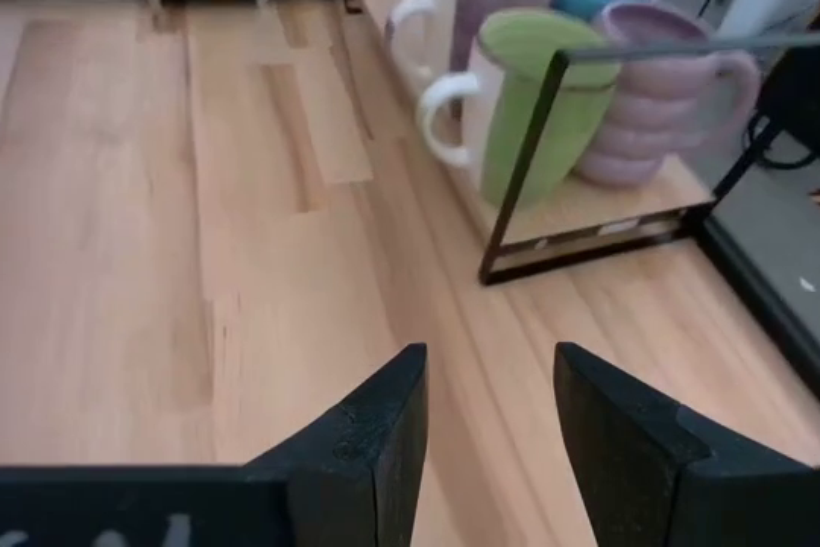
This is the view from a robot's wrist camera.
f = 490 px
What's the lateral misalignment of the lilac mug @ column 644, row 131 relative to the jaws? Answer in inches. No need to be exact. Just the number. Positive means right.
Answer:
5
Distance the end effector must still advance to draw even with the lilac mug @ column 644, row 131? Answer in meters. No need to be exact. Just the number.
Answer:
0.25
